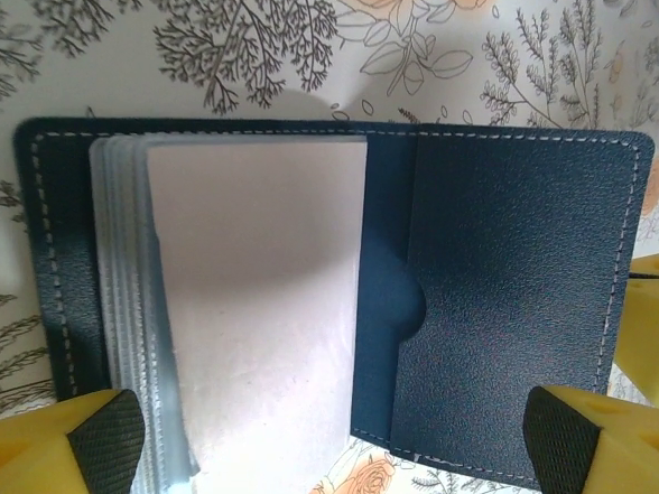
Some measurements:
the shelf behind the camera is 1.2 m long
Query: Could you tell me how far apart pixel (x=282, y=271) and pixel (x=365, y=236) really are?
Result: Approx. 3.3 cm
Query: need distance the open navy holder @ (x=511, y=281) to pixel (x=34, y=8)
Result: Approx. 12.4 cm
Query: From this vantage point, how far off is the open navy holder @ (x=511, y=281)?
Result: Approx. 11.9 cm
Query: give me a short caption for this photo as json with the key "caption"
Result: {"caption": "an open navy holder with white stitching on a floral-patterned surface"}
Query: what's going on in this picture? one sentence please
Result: an open dark blue holder with clear sleeves and a blank pale insert lies on a white surface printed with plants and flowers, with yellow and black gripper fingers at the edges.
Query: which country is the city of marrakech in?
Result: marrakech is in morocco.
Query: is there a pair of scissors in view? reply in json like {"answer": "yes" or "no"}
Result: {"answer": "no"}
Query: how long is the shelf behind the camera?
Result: 1.2 m
